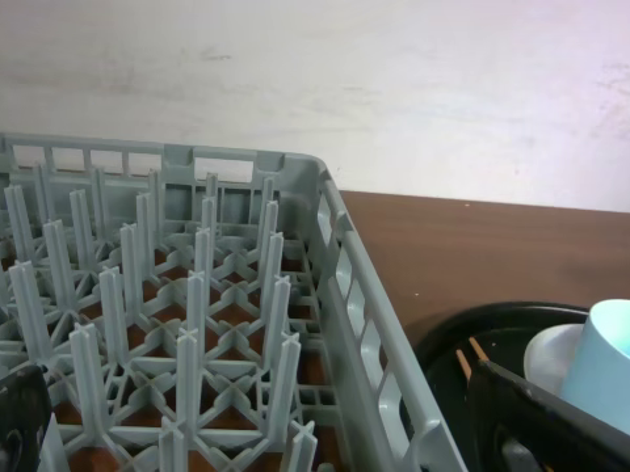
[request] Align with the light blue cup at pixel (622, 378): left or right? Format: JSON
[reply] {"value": "right"}
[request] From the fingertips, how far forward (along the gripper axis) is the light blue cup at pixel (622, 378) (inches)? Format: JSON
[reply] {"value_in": 4.3}
